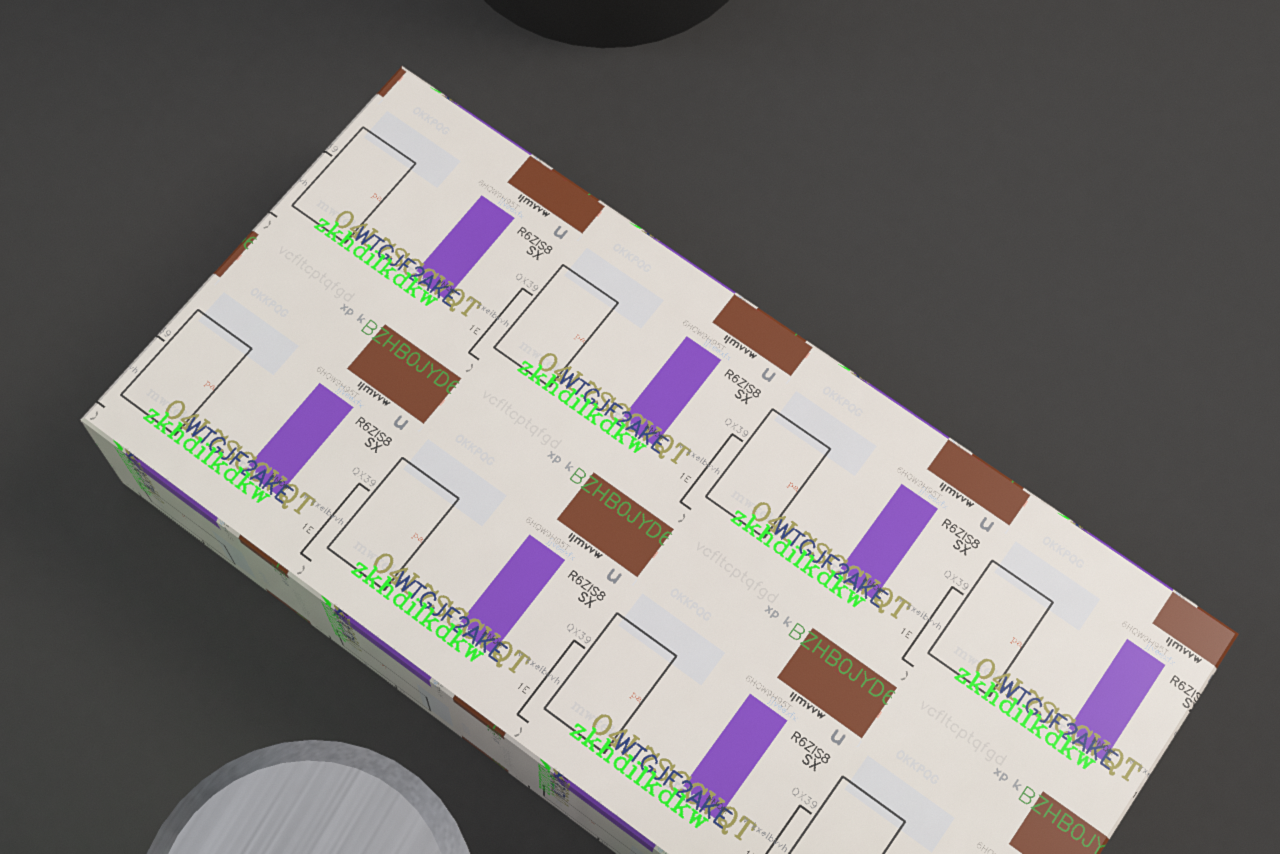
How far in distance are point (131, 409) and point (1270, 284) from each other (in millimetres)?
282

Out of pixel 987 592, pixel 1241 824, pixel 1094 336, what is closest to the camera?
pixel 987 592

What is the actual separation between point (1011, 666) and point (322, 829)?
0.545 ft

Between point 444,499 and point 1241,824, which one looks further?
point 1241,824

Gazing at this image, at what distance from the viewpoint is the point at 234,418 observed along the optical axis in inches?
16.17

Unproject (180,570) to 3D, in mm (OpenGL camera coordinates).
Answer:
(-108, -34, -444)

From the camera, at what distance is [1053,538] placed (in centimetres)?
40.9

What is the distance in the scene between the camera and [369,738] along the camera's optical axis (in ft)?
1.418

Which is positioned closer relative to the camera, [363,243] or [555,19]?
[363,243]

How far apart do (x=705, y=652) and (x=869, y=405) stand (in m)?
0.067

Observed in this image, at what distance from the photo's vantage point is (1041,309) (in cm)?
47.7

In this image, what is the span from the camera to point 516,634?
0.397m

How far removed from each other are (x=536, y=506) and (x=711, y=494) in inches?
1.49

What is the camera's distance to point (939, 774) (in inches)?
15.37

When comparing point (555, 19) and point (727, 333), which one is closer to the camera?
point (727, 333)

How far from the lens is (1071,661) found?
1.312 feet

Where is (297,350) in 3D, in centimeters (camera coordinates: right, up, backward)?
(-7.5, 1.7, -41.7)

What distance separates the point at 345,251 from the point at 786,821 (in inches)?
6.25

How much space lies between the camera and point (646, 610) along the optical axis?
40.0cm

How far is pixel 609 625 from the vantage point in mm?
398

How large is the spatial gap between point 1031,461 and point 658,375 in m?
0.104

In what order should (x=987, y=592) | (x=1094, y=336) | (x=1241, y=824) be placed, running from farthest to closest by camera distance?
1. (x=1094, y=336)
2. (x=1241, y=824)
3. (x=987, y=592)

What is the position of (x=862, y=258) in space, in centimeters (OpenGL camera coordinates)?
(5.6, 4.3, -48.0)
